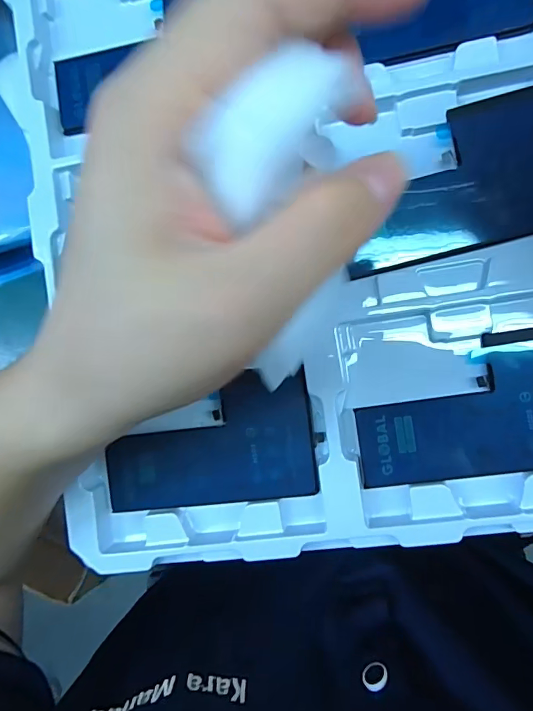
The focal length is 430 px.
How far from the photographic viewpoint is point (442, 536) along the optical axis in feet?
0.632

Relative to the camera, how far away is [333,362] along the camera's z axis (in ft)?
0.672

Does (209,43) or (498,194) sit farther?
(498,194)

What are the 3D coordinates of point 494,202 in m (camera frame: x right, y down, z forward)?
(0.107, -0.071, 0.193)

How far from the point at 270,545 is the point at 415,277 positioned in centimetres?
14.9

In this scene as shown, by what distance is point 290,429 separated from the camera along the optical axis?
0.704ft

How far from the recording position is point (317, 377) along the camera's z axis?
8.13 inches

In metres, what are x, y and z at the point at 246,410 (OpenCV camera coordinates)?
(-0.009, 0.028, 0.221)

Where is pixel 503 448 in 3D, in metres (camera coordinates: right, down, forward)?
(0.111, 0.044, 0.191)

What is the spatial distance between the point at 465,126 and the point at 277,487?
7.70 inches

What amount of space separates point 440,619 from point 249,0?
25.6cm

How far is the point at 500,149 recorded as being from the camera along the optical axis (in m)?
0.192

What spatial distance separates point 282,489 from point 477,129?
0.642 ft

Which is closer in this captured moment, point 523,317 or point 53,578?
point 523,317

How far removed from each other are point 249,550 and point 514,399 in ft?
0.479

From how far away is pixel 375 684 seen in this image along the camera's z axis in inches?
7.38

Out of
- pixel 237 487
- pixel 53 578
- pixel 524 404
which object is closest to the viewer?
pixel 524 404

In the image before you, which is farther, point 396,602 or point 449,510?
point 396,602

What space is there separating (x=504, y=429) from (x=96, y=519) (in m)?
0.209

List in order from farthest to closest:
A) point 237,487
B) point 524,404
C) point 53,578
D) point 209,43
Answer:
point 53,578, point 237,487, point 524,404, point 209,43

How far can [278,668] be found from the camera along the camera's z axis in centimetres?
20.9

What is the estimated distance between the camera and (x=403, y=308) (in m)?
0.205

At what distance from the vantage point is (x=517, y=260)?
19.5cm
